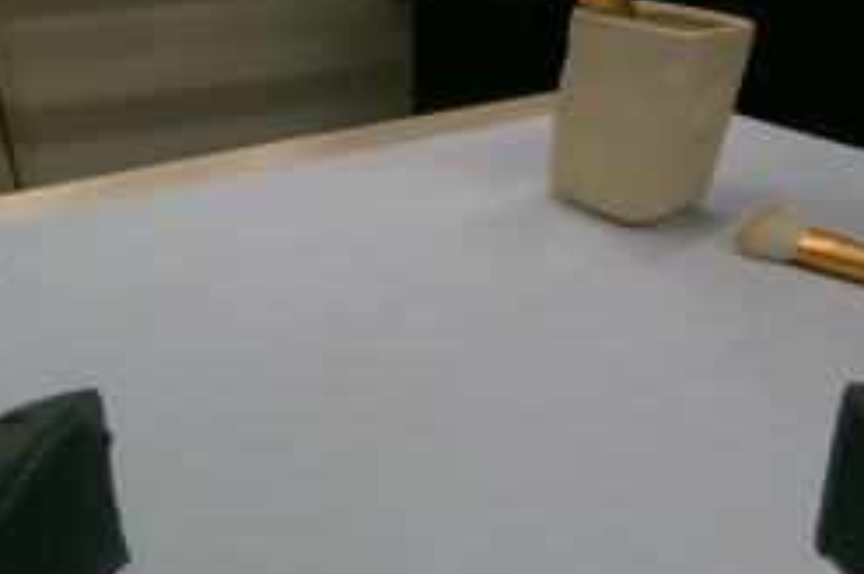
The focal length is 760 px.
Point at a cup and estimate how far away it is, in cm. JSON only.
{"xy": [652, 68], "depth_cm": 39.1}
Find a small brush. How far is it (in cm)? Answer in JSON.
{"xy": [774, 236], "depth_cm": 40.9}
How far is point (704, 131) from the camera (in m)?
0.42
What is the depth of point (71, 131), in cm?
146.3
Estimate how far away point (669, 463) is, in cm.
26.8
